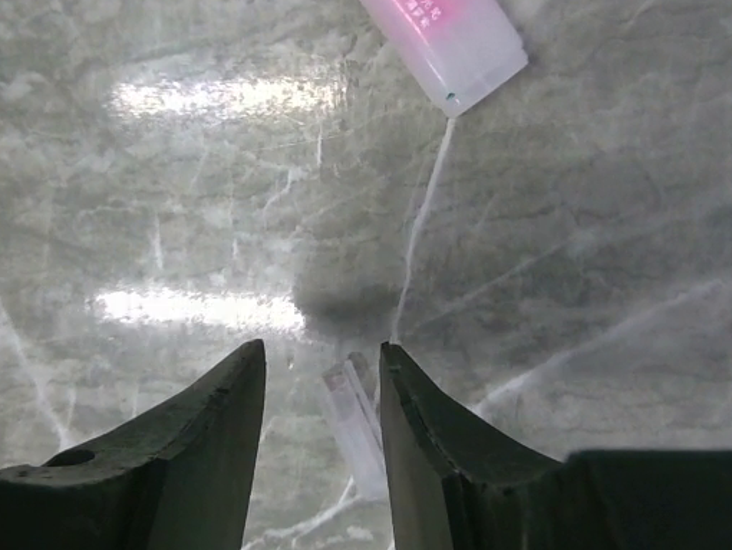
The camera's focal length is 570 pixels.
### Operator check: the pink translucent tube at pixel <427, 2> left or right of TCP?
right

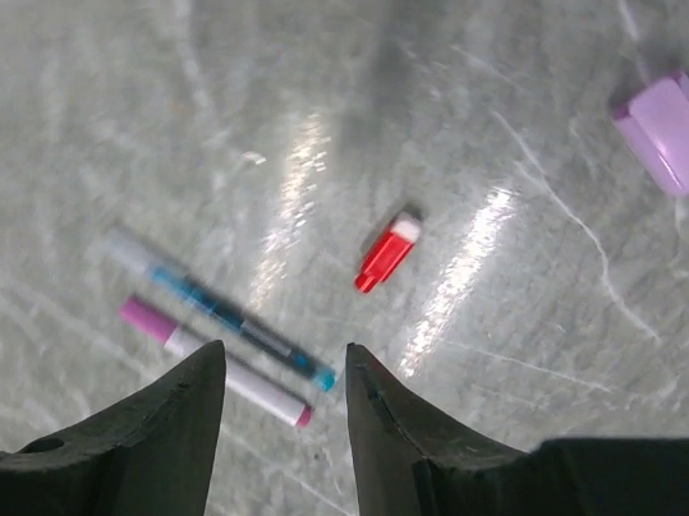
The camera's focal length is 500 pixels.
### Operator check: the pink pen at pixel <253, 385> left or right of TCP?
left

